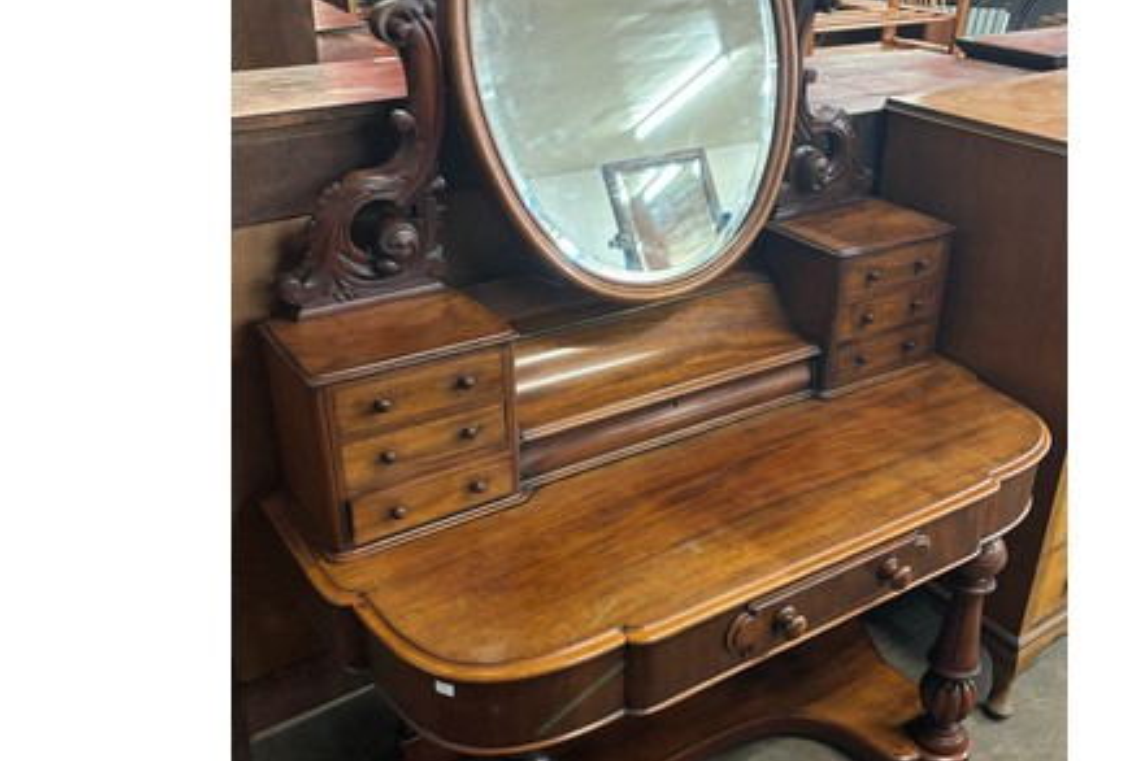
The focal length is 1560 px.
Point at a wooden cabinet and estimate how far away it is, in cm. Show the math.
Pixel: (1001, 305)
Edges: (980, 87), (1006, 710)
Size in pixels = √((1006 - 980)² + (710 - 87)²) = 624 px
True size ≈ 100.9 cm
Distance from the camera = focal length · true size / size in pixels = 1560 · 100.9 / 624 = 252.2 cm
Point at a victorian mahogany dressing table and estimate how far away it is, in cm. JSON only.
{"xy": [616, 383], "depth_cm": 224.5}
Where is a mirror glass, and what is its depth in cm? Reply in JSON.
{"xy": [622, 37], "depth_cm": 214.0}
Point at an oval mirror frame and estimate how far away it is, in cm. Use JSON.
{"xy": [468, 58], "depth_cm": 199.0}
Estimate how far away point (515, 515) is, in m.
2.097
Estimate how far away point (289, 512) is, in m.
2.112
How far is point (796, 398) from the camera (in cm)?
241.9
